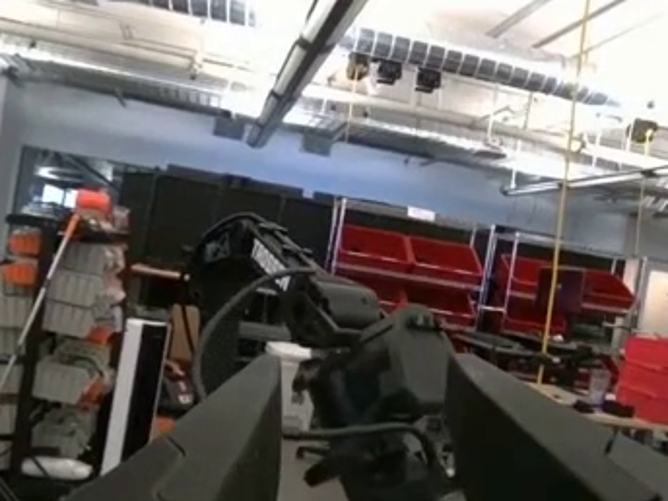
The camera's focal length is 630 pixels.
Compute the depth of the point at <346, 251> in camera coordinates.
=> Somewhere near 14.2 ft.
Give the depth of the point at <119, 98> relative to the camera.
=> 16.0 ft from the camera.
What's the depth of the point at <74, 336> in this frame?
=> Around 8.2 ft.
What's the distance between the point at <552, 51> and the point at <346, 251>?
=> Roughly 6.2 ft.
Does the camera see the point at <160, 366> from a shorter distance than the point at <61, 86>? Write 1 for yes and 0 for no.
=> 1
